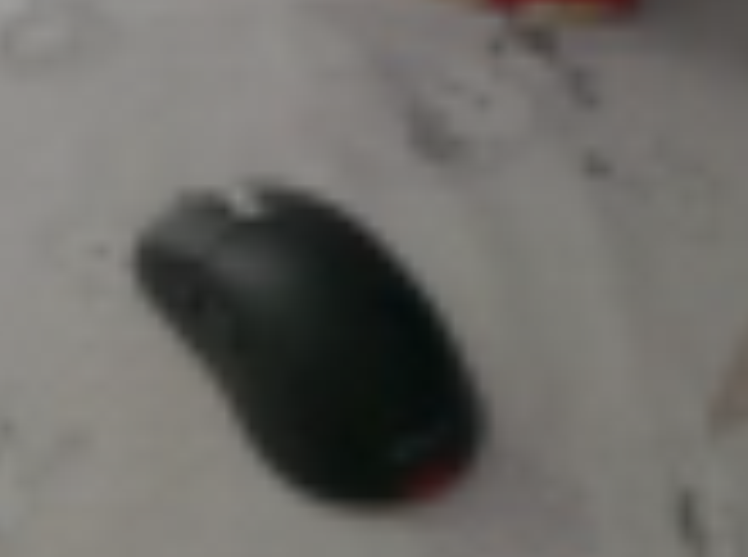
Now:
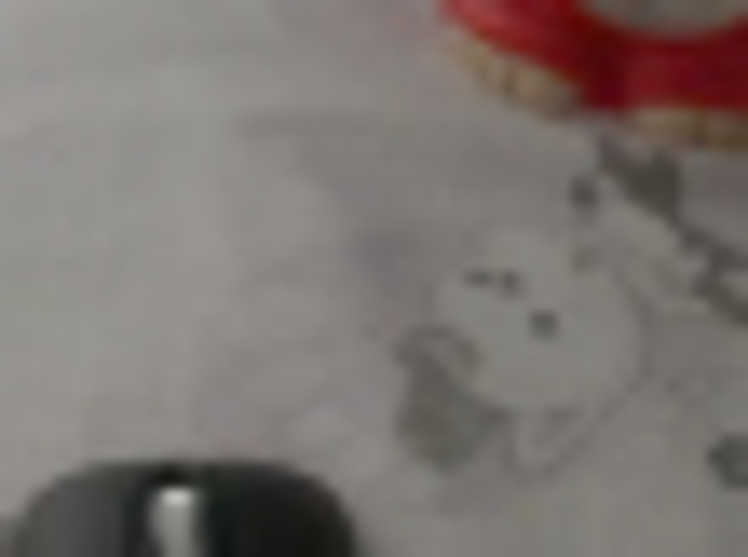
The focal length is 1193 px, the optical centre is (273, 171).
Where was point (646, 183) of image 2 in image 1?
[534, 40]
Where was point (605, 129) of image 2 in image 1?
[507, 14]
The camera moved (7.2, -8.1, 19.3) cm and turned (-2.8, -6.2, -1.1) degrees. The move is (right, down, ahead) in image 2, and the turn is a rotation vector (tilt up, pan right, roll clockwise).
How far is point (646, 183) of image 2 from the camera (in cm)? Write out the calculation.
In image 1: (534, 40)
Lens distortion: too large to triangulate
Depth ≈ 29.5 cm
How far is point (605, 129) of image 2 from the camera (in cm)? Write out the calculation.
In image 1: (507, 14)
Lens distortion: too large to triangulate
Depth ≈ 31.0 cm
